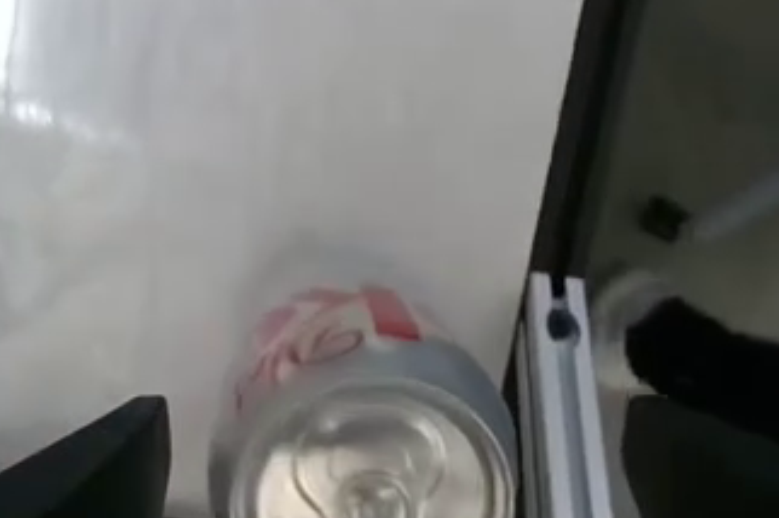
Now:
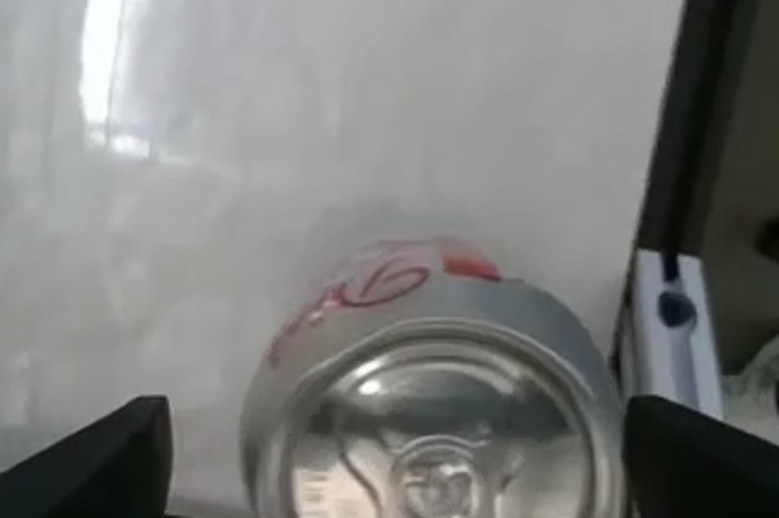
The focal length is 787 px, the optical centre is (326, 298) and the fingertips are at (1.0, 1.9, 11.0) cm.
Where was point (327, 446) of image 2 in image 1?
[284, 477]
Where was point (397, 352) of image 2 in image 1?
[340, 401]
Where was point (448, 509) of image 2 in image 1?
out of view
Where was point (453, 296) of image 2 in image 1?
[384, 357]
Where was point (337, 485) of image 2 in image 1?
[292, 507]
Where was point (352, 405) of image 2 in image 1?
[304, 444]
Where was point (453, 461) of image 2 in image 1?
[384, 487]
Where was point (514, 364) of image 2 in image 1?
[433, 411]
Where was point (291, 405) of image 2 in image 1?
[256, 445]
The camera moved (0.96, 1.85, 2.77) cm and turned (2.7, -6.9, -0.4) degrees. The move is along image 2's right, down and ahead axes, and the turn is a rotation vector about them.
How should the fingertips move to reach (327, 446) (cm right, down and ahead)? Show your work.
Match in image 1: (284, 477)
Lens distortion: small
With the camera's turn undone = (284, 477) rotated by (-2.7, 6.9, 0.4) degrees = (378, 517)
Shift in y = 517 - 446 = 71 px
Pixels from centre = 517 - 298 = 219 px
Depth = (focal length · move down - pixels from centre · move ahead) / shift = (787 · 1.85 - 219 · 2.77) / 71 = (1455.95 - 606.63) / 71 = 849.32 / 71 = 12.0 cm
Right of the camera = (x - centre x) · depth / focal length = (327 - 326) · 12.0 / 787 = 0.0 cm
Down from the camera = (y - centre y) · depth / focal length = (446 - 298) · 12.0 / 787 = 2.3 cm
Offset = (right, down, depth) - fingertips = (0.0, 2.3, 12.0) - (1.0, 1.9, 11.0) = (-1.0, 0.4, 1.0) cm
If I closed now, would that point be between the fingertips? maybe
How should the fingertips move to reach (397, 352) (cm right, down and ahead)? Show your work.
Match in image 1: (340, 401)
Lens distortion: small
With the camera's turn undone = (340, 401) rotated by (-2.7, 6.9, 0.4) degrees = (435, 441)
Shift in y = 441 - 352 = 89 px
Pixels from centre = 441 - 298 = 143 px
Depth = (focal length · move down - pixels from centre · move ahead) / shift = (787 · 1.85 - 143 · 2.77) / 89 = (1455.95 - 396.11) / 89 = 1059.84 / 89 = 11.9 cm
Right of the camera = (x - centre x) · depth / focal length = (397 - 326) · 11.9 / 787 = 1.1 cm
Down from the camera = (y - centre y) · depth / focal length = (352 - 298) · 11.9 / 787 = 0.8 cm
Offset = (right, down, depth) - fingertips = (1.1, 0.8, 11.9) - (1.0, 1.9, 11.0) = (0.1, -1.1, 0.9) cm
If I closed now, would that point be between the fingertips? maybe
